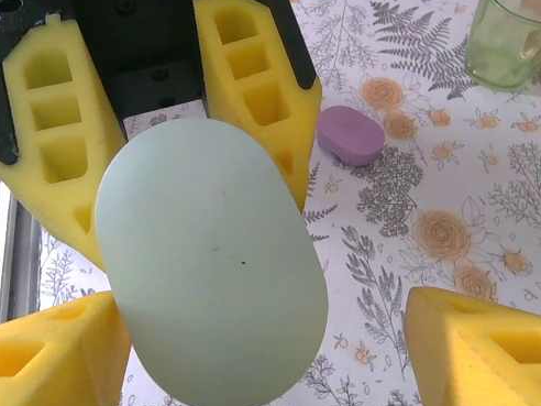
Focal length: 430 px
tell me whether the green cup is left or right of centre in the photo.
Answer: right
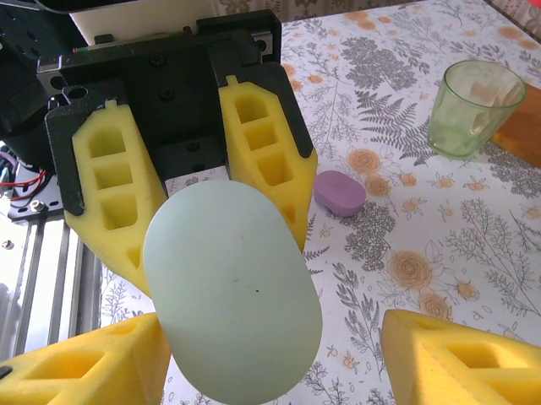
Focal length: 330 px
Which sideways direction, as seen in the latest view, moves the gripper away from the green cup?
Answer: left
